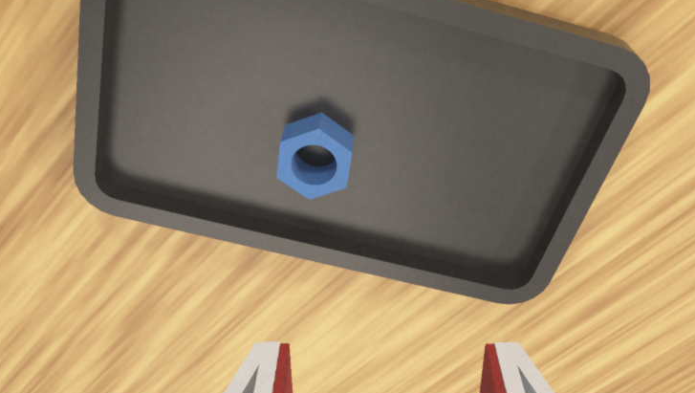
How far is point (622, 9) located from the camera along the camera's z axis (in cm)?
23.1

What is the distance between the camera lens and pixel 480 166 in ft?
0.86

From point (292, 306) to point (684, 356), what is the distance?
0.18 meters

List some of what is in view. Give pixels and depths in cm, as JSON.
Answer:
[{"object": "tray", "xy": [393, 68], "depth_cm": 24.3}, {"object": "nut", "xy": [310, 174], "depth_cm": 26.0}]

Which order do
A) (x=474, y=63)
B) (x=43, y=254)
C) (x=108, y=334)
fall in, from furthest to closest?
1. (x=108, y=334)
2. (x=43, y=254)
3. (x=474, y=63)

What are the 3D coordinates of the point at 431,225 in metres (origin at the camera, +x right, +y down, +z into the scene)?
(0.034, 0.012, 0.277)

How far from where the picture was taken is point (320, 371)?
0.33 meters

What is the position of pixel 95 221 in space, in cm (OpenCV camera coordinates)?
(-10.4, 1.0, 28.8)

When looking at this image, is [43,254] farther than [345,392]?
No

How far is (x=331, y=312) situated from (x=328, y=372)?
0.04 m

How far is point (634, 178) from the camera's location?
265 mm

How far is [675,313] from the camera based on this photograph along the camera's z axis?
29.9cm

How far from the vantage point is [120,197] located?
0.881 feet

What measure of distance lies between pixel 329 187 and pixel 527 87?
0.260 feet

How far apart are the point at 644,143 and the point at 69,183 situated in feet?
0.73

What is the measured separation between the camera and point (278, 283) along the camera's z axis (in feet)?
0.99

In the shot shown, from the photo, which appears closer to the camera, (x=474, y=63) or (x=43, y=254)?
(x=474, y=63)

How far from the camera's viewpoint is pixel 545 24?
0.736 ft
